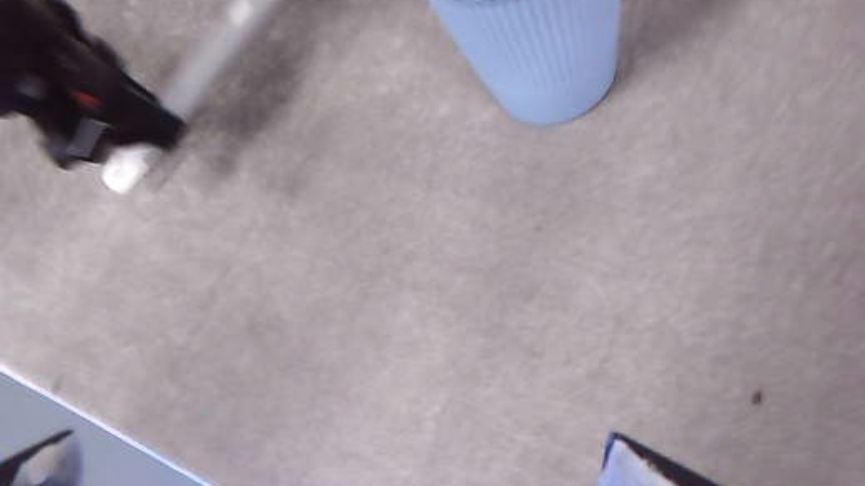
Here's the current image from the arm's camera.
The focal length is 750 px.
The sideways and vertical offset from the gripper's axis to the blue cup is 6.6 centimetres to the right and 6.6 centimetres up.
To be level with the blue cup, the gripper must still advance 18.0 centimetres.
